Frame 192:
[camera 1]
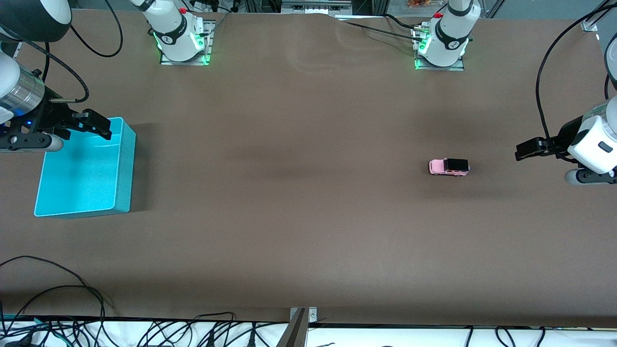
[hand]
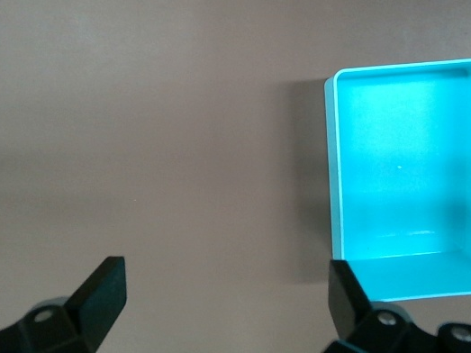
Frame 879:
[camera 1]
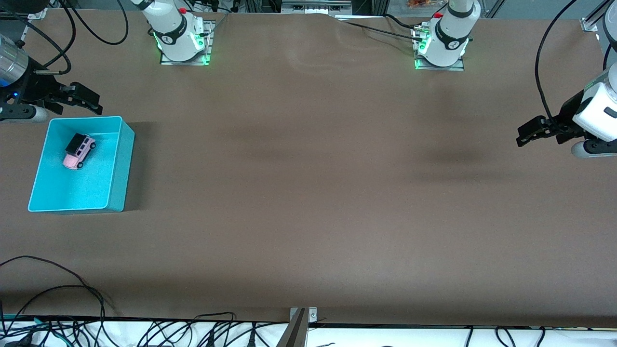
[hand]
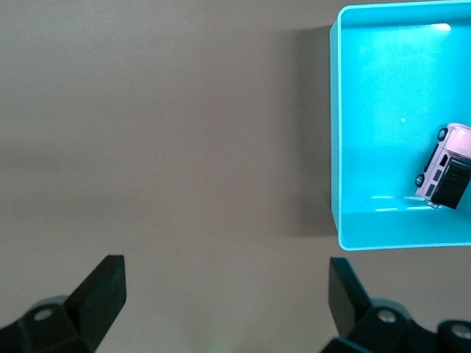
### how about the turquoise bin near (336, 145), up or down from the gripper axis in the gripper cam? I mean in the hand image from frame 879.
Up from the camera's view.

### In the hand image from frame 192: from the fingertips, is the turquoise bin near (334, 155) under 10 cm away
no

